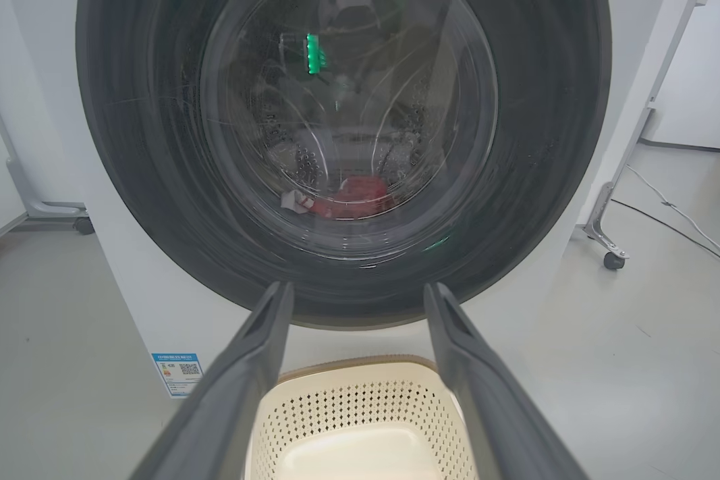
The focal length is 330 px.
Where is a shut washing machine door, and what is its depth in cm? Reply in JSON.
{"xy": [134, 169], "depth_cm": 28.8}
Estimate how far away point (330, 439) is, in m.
0.506
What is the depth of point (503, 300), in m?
0.460
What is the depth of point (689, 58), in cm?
203.6
